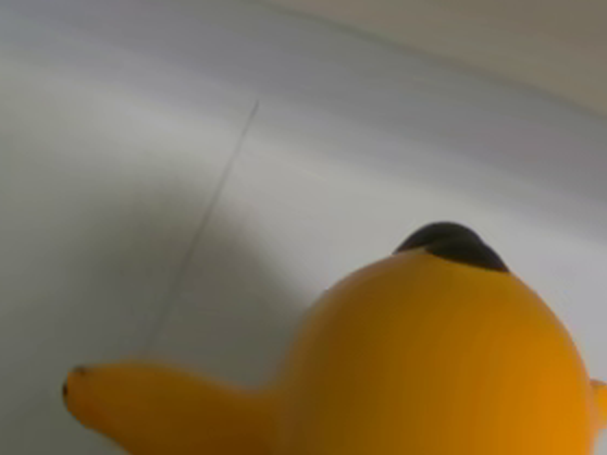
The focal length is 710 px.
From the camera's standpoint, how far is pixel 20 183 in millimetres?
218

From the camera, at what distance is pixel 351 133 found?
244 millimetres

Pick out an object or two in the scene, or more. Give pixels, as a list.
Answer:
- orange plush toy [431,425]

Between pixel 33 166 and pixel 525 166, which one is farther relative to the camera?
pixel 525 166

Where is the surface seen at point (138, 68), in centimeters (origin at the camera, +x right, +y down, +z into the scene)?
(-5.5, -5.3, 24.9)

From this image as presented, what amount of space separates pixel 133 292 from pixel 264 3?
0.428ft

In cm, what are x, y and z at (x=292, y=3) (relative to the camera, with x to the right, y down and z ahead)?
(-0.3, -8.4, 27.3)

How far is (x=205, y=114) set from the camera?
9.50 inches

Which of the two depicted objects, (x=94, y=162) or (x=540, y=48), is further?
(x=540, y=48)

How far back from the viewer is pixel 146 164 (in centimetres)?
22.7

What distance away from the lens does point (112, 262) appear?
206 millimetres

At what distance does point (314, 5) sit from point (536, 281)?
0.436 ft

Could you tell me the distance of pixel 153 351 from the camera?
0.630ft

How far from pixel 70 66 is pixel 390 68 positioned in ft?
0.363

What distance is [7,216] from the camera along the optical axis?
21.2cm

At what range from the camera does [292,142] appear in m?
0.238

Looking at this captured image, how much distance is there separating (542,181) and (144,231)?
134 mm

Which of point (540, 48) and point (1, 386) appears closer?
point (1, 386)
